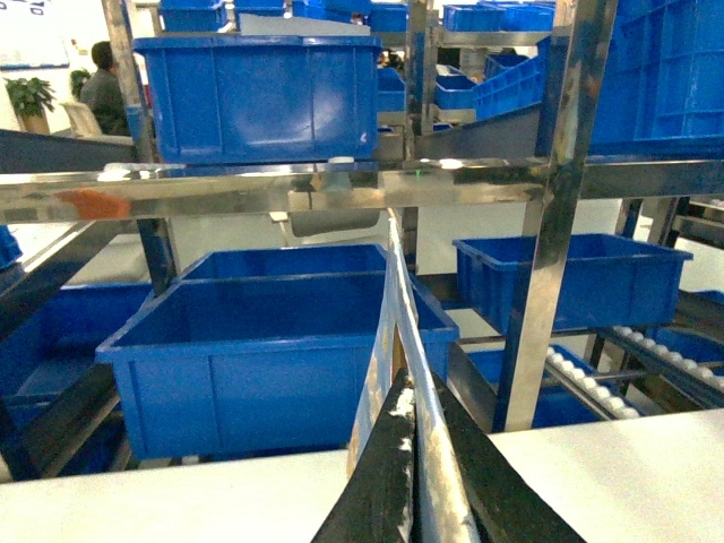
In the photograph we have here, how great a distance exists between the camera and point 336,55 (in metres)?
0.648

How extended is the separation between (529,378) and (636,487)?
0.545ft

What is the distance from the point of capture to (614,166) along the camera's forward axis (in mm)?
450

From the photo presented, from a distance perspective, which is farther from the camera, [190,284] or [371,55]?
[190,284]

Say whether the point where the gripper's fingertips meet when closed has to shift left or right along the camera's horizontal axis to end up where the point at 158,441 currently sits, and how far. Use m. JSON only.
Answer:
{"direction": "left", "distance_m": 0.295}

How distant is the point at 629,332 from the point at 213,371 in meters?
0.905

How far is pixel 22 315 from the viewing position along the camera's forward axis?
2.144 ft

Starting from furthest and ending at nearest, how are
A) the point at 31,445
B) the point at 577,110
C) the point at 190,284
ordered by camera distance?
the point at 190,284 > the point at 31,445 > the point at 577,110

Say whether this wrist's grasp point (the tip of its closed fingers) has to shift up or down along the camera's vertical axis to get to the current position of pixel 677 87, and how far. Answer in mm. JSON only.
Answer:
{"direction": "up", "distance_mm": 218}

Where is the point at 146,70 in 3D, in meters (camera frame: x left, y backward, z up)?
(0.315, -0.630, 0.296)

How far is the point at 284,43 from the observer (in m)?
0.630

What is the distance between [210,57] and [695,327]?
118.0 cm

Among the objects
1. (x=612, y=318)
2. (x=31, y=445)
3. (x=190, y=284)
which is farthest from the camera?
(x=612, y=318)

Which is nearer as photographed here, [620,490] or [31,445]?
[620,490]

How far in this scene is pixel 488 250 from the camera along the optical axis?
1.253m

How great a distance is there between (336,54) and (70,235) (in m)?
0.569

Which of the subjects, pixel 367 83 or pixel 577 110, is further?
pixel 367 83

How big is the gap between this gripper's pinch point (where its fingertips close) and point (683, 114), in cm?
49.5

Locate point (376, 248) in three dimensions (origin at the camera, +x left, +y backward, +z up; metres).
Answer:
(-0.008, -1.176, 0.088)

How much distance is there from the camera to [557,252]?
48.5 centimetres

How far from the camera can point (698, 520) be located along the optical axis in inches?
19.17

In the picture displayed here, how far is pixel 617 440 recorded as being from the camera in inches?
22.80

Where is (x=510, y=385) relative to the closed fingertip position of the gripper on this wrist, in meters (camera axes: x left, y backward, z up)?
(-0.163, -0.468, -0.106)

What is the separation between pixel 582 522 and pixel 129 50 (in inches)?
45.40

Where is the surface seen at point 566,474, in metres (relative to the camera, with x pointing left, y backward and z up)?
(-0.228, -0.537, -0.228)

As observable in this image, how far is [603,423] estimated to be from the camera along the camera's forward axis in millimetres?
603

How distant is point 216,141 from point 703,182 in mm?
612
